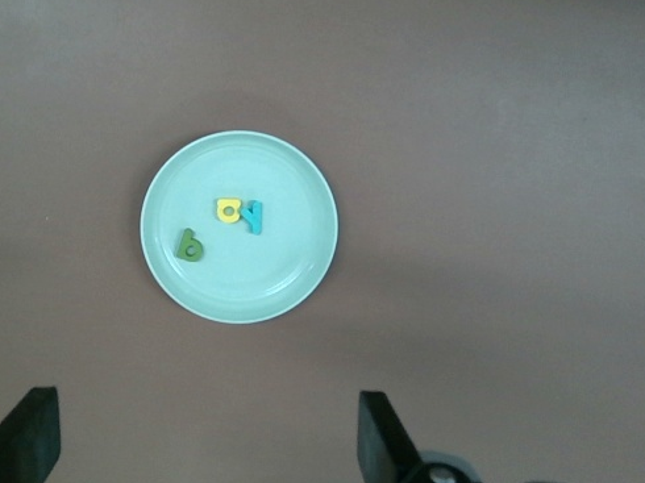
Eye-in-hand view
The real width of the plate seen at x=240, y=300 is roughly 19.7 cm.
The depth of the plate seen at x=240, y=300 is 54.3 cm.
